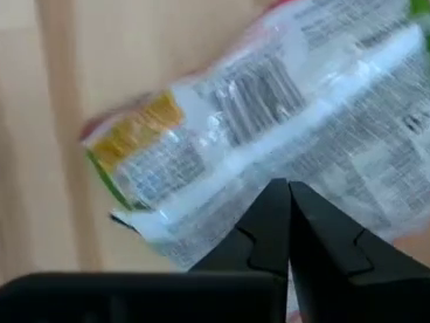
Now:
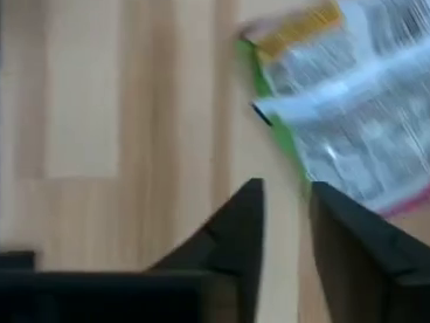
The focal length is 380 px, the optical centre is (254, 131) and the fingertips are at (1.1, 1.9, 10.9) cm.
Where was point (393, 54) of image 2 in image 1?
[254, 143]
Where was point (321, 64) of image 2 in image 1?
[164, 175]
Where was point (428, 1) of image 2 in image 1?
[287, 69]
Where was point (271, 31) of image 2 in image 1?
[105, 138]
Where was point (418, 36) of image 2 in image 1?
[281, 115]
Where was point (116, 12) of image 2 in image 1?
out of view
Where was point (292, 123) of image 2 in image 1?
[152, 241]
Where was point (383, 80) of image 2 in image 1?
[249, 176]
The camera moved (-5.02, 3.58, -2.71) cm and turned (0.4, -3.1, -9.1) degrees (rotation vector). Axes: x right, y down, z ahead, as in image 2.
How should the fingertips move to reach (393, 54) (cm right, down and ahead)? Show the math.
Same point in image 1: (254, 143)
Lens distortion: small
Without the rotation = (254, 143) rotated by (-0.4, 3.1, 9.1) degrees = (272, 147)
Shift in x = 272 - 393 = -121 px
Pixels from centre = 272 - 254 = 18 px
Depth = (focal length * move right - pixels from centre * move ahead) / shift = (380 * (-5.02) - 18 * (-2.71)) / (-121) = (-1907.6 - (-48.78)) / (-121) = -1858.82 / (-121) = 15.4 cm
Right of the camera = (x - centre x) * depth / focal length = (393 - 254) * 15.4 / 380 = 5.6 cm
Down from the camera = (y - centre y) * depth / focal length = (54 - 131) * 15.4 / 380 = -3.1 cm
From the fingertips = (right, down, depth) - fingertips = (5.6, -3.1, 15.4) - (1.1, 1.9, 10.9) = (4.5, -5.0, 4.5) cm
Is that point where the fingertips would close? no
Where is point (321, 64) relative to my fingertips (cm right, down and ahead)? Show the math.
Same point in image 1: (164, 175)
Lens distortion: small
Without the rotation = (164, 175) rotated by (-0.4, 3.1, 9.1) degrees = (179, 164)
Shift in x = 179 - 321 = -142 px
Pixels from centre = 179 - 254 = -75 px
Depth = (focal length * move right - pixels from centre * move ahead) / shift = (380 * (-5.02) - (-75) * (-2.71)) / (-142) = (-1907.6 - 203.25) / (-142) = -2110.85 / (-142) = 14.9 cm
Right of the camera = (x - centre x) * depth / focal length = (321 - 254) * 14.9 / 380 = 2.6 cm
Down from the camera = (y - centre y) * depth / focal length = (64 - 131) * 14.9 / 380 = -2.6 cm
From the fingertips = (right, down, depth) - fingertips = (2.6, -2.6, 14.9) - (1.1, 1.9, 10.9) = (1.5, -4.5, 4.0) cm
Is that point where the fingertips would close? no
